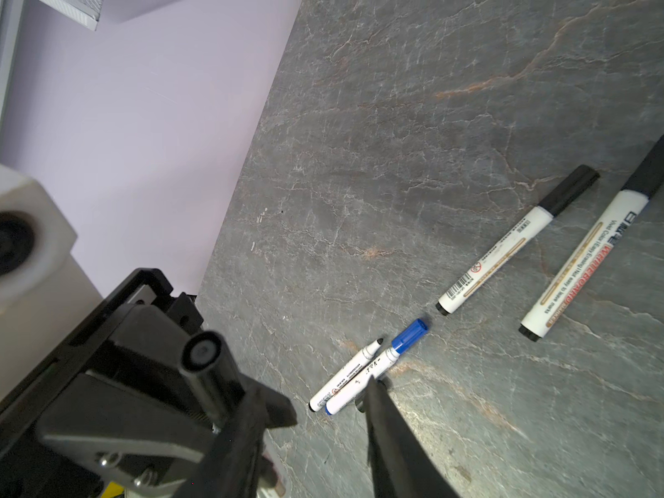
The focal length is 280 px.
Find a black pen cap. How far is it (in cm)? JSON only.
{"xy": [585, 175], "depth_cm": 18.4}
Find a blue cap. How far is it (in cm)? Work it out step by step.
Position in the image: (413, 333)
Opposite edges: (394, 349), (424, 323)
Span in pixels = √((424 − 394)² + (349 − 323)²) = 40 px
Actual span ≈ 3.6 cm
Distance = focal length × actual span / span in pixels = 280 × 3.6 / 40 = 25.2 cm
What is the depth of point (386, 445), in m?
0.07
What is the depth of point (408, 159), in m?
0.30
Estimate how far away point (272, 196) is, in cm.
49.9
